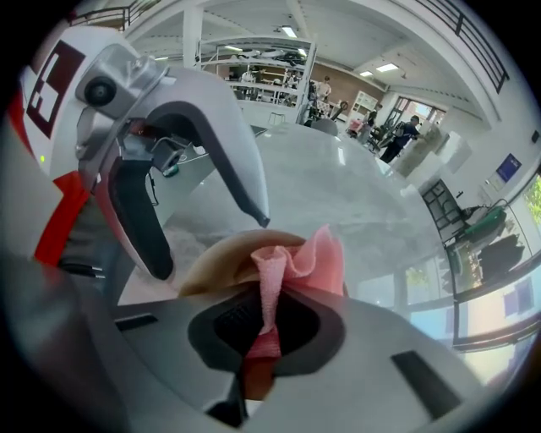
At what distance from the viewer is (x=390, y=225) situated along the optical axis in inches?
8.51

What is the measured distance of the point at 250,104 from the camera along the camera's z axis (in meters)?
2.132

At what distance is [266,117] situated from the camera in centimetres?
227.4
